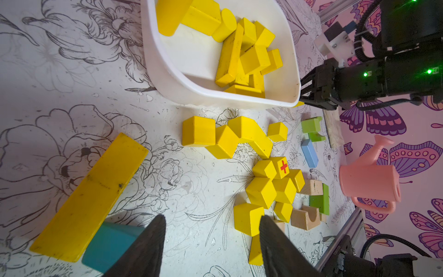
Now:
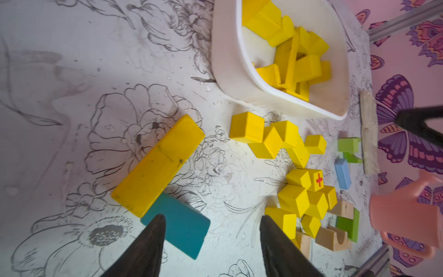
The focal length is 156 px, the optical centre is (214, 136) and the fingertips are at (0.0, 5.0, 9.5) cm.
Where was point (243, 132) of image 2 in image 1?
[192, 138]
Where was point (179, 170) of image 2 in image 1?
[122, 195]
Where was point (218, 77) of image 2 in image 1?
[157, 85]
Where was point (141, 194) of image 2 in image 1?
[72, 235]
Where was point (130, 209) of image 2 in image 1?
[58, 257]
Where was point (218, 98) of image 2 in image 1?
[162, 106]
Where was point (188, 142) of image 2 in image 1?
[127, 162]
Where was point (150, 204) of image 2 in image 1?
[86, 244]
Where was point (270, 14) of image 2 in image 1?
[205, 9]
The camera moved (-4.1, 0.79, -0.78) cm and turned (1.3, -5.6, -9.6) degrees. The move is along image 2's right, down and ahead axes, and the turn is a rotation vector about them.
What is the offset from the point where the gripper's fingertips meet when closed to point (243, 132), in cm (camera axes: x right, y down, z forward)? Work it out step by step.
Match in image 1: (192, 138)
Lens distortion: small
Without the rotation = (192, 138) rotated by (-1.3, 5.6, 9.6) degrees = (207, 139)
Parallax in x = 207 - 243 = -36 px
Pixels from centre = 207 - 214 = -7 px
Depth = (focal length × move right - pixels from centre × move ahead) / parallax = (156 × (-4.1) - (-7) × (-0.78)) / (-36) = (-639.6 - 5.46) / (-36) = -645.06 / (-36) = 17.9 cm
Right of the camera = (x - centre x) × depth / focal length = (243 - 214) × 17.9 / 156 = 3.3 cm
Down from the camera = (y - centre y) × depth / focal length = (132 - 136) × 17.9 / 156 = -0.5 cm
Offset = (right, down, depth) - fingertips = (3.3, -0.5, 17.9) - (0.0, 5.0, 9.5) = (3.3, -5.5, 8.4) cm
Between the fingers? no
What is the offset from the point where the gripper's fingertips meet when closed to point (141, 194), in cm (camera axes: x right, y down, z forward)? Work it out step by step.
Match in image 1: (72, 235)
Lens distortion: small
Without the rotation = (72, 235) rotated by (-1.3, 5.6, 9.6) degrees = (83, 209)
Parallax in x = 83 - 141 = -58 px
Pixels from centre = 83 - 214 = -131 px
Depth = (focal length × move right - pixels from centre × move ahead) / parallax = (156 × (-4.1) - (-131) × (-0.78)) / (-58) = (-639.6 - 102.18) / (-58) = -741.78 / (-58) = 12.8 cm
Right of the camera ≈ -5.9 cm
Down from the camera ≈ 4.5 cm
Offset = (right, down, depth) - fingertips = (-5.9, 4.5, 12.8) - (0.0, 5.0, 9.5) = (-5.9, -0.5, 3.3) cm
Between the fingers? no
